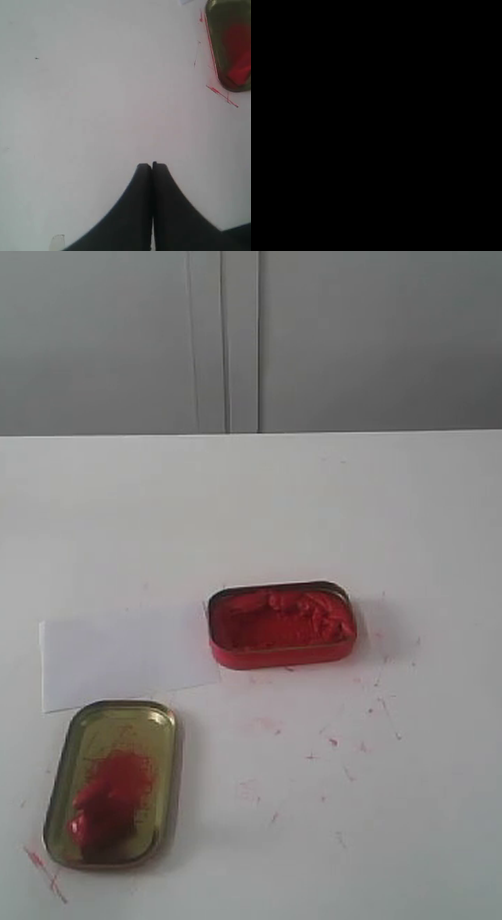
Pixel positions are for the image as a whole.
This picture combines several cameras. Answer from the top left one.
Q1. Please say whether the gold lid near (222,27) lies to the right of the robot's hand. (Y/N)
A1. Y

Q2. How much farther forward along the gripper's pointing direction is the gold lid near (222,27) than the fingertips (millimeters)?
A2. 256 millimeters

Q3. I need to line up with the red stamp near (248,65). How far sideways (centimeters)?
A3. right: 11.8 centimeters

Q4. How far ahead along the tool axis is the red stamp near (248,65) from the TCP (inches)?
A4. 8.2 inches

